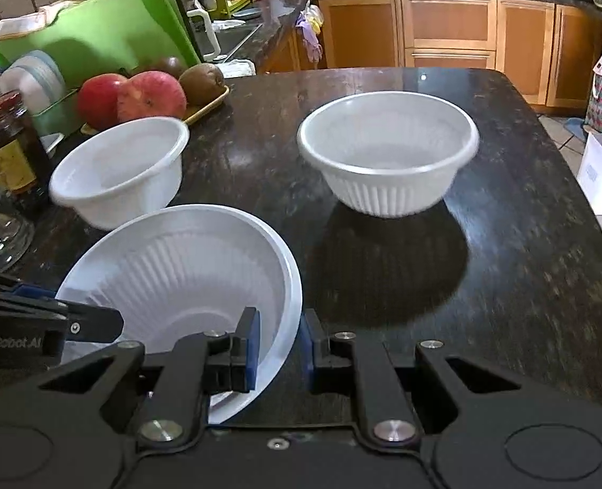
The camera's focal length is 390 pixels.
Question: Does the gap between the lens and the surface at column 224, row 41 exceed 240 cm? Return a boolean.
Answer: false

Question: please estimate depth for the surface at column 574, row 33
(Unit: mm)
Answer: 1716 mm

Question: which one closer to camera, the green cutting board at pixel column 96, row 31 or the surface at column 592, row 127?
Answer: the green cutting board at pixel column 96, row 31

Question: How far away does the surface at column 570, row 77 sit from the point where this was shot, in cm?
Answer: 193 cm

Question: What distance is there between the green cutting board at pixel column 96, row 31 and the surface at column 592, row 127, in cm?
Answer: 242 cm

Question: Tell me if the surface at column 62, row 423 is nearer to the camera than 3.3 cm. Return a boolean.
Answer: false

